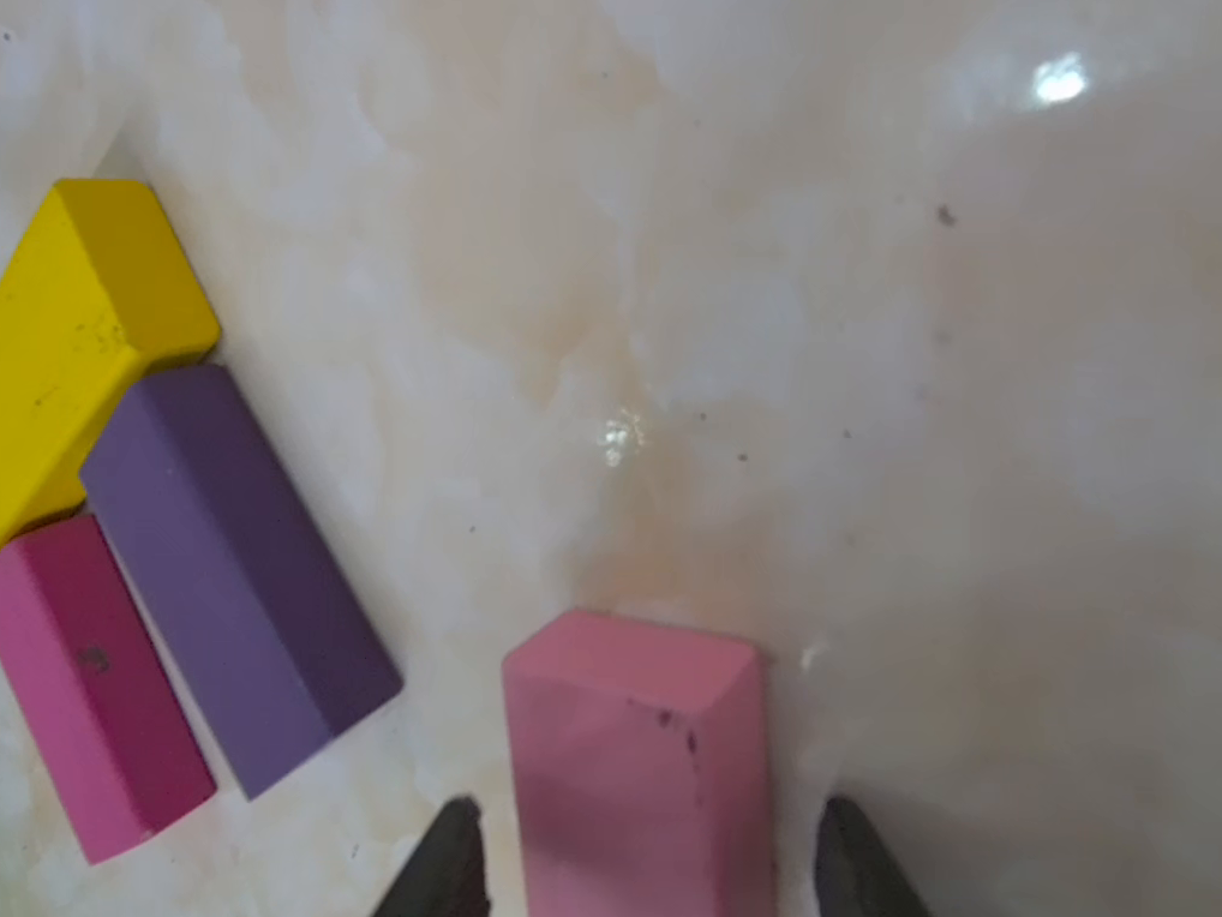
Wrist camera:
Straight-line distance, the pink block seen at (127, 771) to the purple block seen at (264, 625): 6.4 centimetres.
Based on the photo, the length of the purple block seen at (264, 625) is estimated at 6.0 centimetres.
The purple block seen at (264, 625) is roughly 3.1 centimetres across.
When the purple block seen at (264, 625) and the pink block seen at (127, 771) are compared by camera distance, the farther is the pink block.
